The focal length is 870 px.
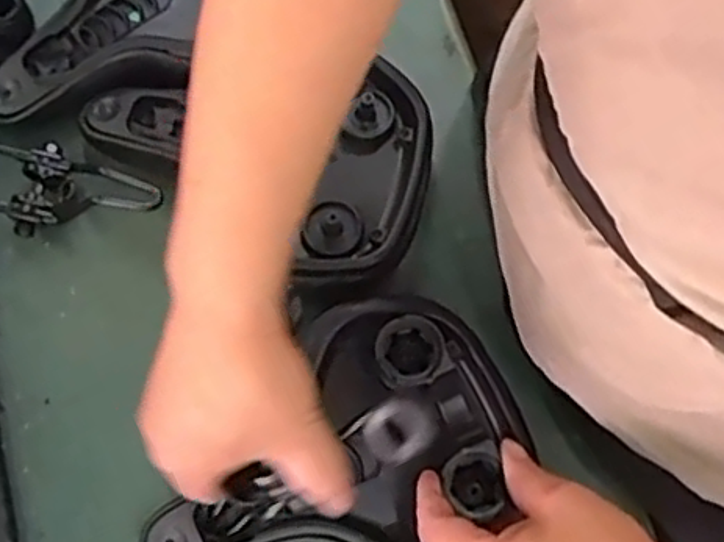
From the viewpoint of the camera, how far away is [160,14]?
0.639 meters

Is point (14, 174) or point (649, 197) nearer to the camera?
point (649, 197)

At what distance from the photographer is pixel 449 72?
2.283ft

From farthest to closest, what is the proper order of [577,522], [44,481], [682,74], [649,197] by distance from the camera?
1. [44,481]
2. [577,522]
3. [649,197]
4. [682,74]

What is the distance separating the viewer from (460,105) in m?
0.692

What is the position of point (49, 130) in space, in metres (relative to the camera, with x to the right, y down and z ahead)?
(-0.234, -0.105, 0.631)

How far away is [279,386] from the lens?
0.415m

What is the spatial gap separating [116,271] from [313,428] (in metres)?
0.262

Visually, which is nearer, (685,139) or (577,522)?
(685,139)

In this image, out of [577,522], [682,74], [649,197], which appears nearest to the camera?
[682,74]

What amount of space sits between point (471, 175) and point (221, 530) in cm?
31.9

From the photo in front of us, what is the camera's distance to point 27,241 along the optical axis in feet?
2.087

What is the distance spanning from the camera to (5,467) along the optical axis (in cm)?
58.3

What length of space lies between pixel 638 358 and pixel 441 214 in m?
0.268

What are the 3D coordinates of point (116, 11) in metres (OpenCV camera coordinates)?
(-0.186, -0.197, 0.643)

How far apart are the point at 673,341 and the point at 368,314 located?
21.1cm

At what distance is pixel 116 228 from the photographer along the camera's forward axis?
64.1 centimetres

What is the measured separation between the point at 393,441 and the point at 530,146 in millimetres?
159

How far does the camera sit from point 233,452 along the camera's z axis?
0.427m

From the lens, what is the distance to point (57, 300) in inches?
24.53

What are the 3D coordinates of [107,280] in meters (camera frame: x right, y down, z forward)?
(-0.188, 0.007, 0.629)
